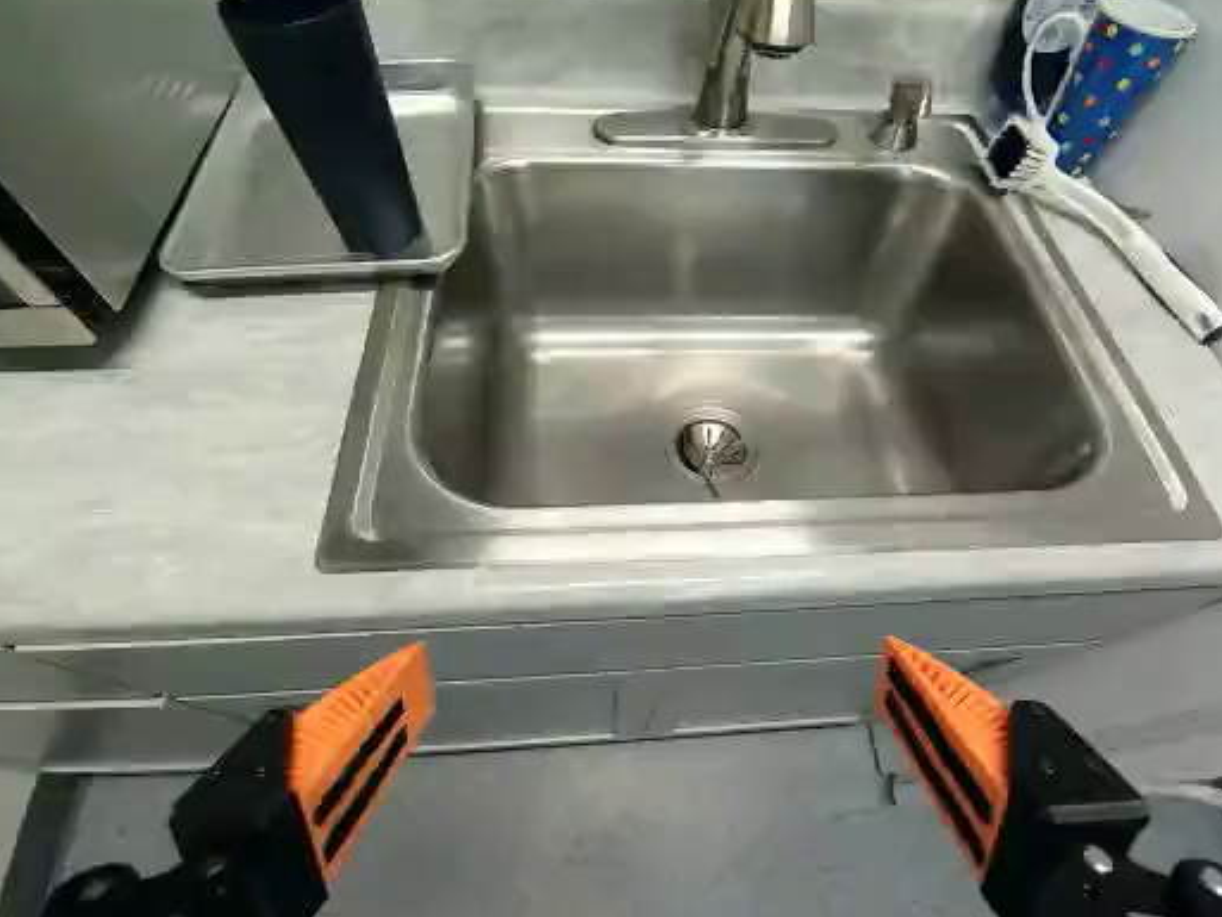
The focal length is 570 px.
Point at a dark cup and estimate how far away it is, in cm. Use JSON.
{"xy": [296, 29], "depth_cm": 33.9}
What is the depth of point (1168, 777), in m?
0.553
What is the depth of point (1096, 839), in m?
0.109
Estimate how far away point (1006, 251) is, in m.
0.551
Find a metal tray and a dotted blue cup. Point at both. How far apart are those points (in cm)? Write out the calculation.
Metal tray: pixel (253, 225), depth ≈ 50.1 cm
Dotted blue cup: pixel (1137, 36), depth ≈ 48.1 cm
Difference across the image ≈ 79.7 cm
Depth difference = 50.1 − 48.1 = 2.0 cm
Total distance = √(difference across the image² + depth difference²) = √(79.7² + 2.0²) = 79.7 cm
